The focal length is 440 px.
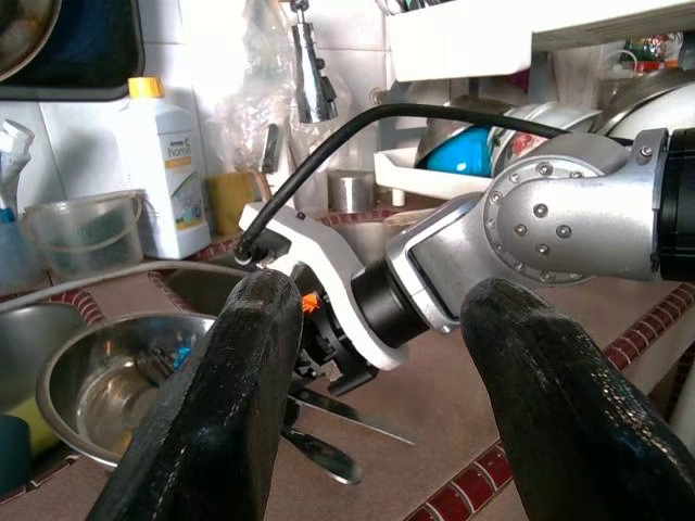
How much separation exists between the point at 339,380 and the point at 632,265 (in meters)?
0.147

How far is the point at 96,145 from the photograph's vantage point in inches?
22.19

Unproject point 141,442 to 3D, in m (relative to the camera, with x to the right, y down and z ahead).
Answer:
(-0.027, 0.024, 0.057)

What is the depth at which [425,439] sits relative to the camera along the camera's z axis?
0.833ft

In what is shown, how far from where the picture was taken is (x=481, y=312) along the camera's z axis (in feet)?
0.312

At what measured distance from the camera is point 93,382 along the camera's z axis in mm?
256

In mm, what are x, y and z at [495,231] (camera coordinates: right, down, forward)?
(62, -12, 188)

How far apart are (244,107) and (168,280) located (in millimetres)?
254

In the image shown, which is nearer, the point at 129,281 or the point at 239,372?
the point at 239,372

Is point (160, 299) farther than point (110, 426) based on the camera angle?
Yes

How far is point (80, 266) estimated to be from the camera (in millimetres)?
484

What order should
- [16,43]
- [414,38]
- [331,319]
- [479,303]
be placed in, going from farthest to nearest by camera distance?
1. [414,38]
2. [16,43]
3. [331,319]
4. [479,303]

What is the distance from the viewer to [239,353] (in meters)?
0.067

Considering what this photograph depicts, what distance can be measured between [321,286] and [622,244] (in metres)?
0.134

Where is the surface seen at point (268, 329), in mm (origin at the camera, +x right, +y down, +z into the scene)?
(-14, 12, 74)

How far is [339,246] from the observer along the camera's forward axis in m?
0.243

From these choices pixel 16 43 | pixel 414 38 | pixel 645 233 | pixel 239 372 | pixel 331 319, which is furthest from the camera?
pixel 414 38

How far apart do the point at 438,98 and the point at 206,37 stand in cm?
42.0

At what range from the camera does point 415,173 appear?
69.9cm

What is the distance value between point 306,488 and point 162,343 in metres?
0.144

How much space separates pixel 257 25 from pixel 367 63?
295mm

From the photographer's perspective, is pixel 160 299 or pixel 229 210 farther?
pixel 229 210

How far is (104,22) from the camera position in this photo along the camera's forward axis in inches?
19.61
